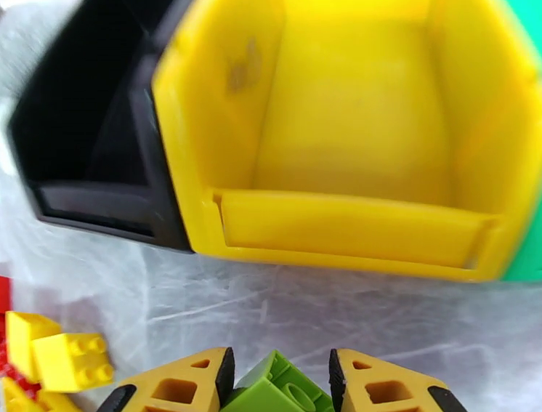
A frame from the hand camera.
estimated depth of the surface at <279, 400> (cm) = 6.7
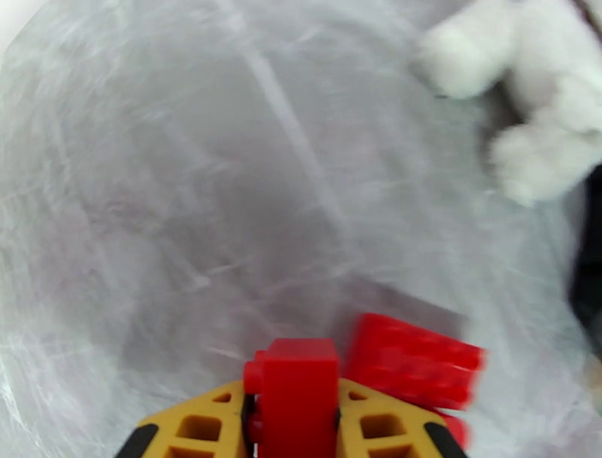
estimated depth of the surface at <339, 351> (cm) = 13.2
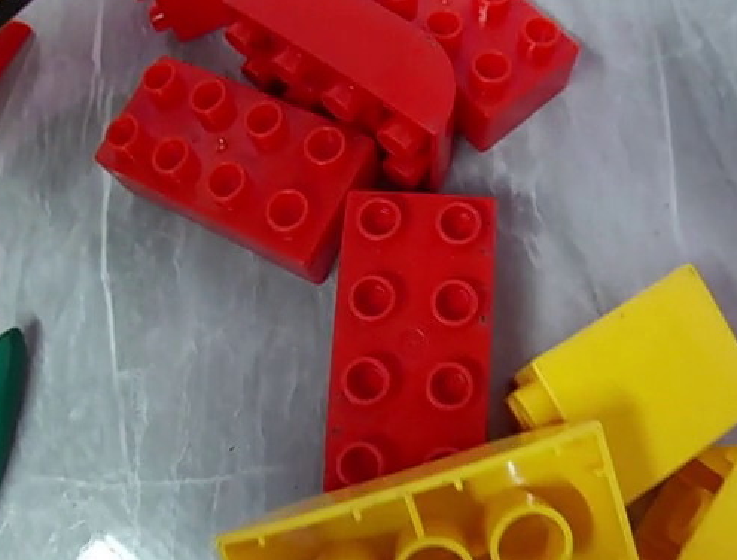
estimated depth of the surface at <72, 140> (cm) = 16.6
